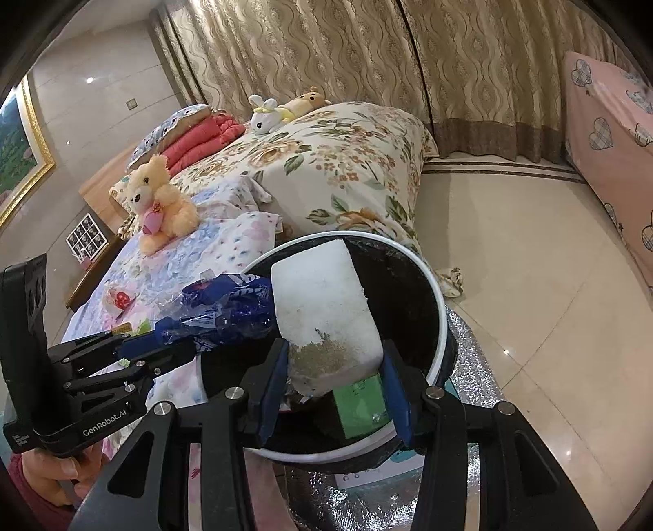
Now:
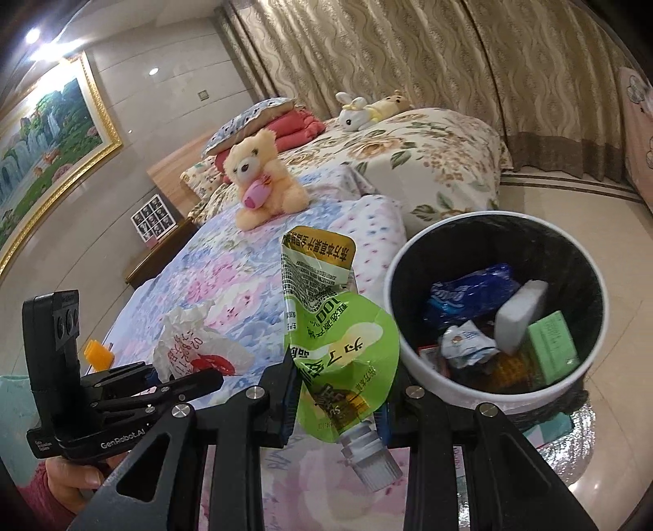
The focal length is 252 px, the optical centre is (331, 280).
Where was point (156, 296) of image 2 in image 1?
[85, 324]
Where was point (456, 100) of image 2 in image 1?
[380, 91]
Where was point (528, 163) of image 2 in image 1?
[457, 149]
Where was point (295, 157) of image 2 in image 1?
[206, 167]
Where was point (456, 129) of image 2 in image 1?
[366, 123]
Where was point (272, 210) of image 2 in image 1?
[168, 233]
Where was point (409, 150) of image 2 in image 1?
[303, 153]
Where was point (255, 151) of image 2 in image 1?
[146, 180]
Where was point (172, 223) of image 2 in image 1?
[104, 241]
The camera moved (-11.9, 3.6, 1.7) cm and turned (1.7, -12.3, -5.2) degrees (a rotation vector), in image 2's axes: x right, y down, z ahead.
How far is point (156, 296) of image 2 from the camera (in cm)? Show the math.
In image 1: (85, 324)
Lens distortion: too large to triangulate
Depth by eye ≈ 54.3 cm
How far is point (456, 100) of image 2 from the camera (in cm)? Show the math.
In image 1: (380, 91)
Lens distortion: too large to triangulate
Depth by eye ≈ 111.0 cm
